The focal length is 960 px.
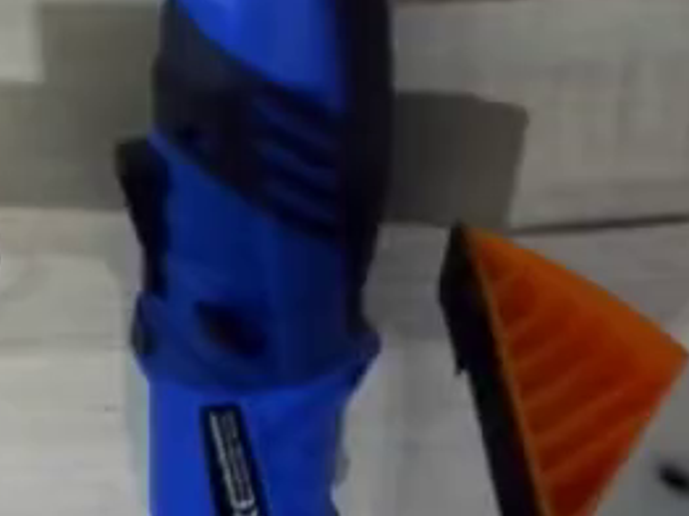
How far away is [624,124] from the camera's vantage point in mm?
232

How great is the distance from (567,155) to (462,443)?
0.305ft

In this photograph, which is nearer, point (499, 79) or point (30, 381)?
point (499, 79)

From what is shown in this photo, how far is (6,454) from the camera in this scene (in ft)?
0.897

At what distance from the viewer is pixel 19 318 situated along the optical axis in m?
0.248

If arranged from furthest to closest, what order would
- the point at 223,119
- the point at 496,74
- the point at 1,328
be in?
the point at 1,328, the point at 496,74, the point at 223,119

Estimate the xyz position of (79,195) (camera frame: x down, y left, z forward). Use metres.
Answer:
(-0.015, 0.065, 0.230)

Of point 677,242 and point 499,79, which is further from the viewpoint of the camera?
point 677,242

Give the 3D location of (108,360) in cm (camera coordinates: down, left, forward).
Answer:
(2.8, 6.4, 25.8)

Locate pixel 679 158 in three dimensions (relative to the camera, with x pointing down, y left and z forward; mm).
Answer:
(-24, -79, 239)

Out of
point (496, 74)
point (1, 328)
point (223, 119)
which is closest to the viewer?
point (223, 119)

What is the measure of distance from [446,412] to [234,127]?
12.6 cm

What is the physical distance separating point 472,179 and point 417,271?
0.029 m

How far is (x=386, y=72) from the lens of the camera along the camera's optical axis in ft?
0.624

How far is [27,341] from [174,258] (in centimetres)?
7.4

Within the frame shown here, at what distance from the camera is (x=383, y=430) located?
279 mm

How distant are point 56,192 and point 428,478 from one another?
138 mm

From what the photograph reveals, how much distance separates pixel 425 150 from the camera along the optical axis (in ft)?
0.760

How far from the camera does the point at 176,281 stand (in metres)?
0.205

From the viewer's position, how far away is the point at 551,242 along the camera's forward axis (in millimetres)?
249

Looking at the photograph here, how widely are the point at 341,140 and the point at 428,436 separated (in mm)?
121

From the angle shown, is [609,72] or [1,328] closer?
[609,72]

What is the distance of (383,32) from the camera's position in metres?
0.186
